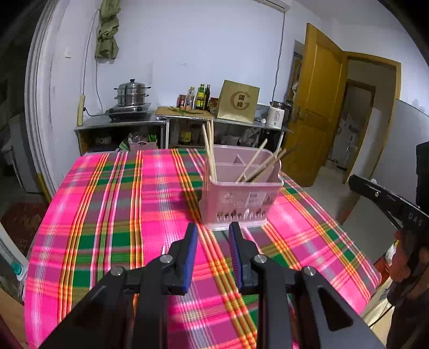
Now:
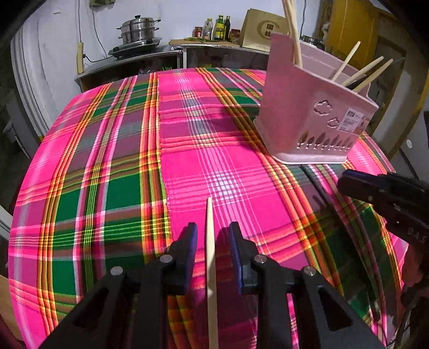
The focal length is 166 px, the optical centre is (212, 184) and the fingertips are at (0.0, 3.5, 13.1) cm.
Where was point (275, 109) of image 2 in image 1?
[205, 197]
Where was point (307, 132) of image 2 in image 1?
[222, 211]
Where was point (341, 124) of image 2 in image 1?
[247, 203]
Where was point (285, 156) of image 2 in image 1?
[211, 226]
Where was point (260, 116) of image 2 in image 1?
[201, 199]
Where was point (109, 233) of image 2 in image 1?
[114, 259]
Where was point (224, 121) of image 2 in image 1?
[180, 202]
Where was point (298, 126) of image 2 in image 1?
[214, 210]
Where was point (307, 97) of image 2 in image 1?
[215, 195]
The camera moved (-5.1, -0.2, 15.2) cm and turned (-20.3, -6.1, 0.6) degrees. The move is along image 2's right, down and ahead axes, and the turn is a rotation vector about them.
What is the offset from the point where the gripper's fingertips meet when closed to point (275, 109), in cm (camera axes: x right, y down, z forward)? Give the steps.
Match in image 1: (205, 197)
Lens distortion: too large to triangulate
Depth: about 16.6 cm
Right of the camera: about 7.2 cm
Down from the camera: about -8.6 cm
Offset = (right, down, depth) - fingertips = (7.2, -8.6, 16.6) - (0.0, 3.5, 13.1) = (7.2, -12.1, 3.5) cm
Between the fingers? no
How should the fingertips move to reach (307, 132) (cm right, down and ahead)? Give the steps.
Match in image 1: (222, 211)
Lens distortion: too large to triangulate
Depth: about 14.9 cm
Right of the camera: about 10.2 cm
Down from the camera: about -5.5 cm
Offset = (right, down, depth) - fingertips = (10.2, -5.5, 14.9) - (0.0, 3.5, 13.1) = (10.2, -9.0, 1.8) cm
Between the fingers? no
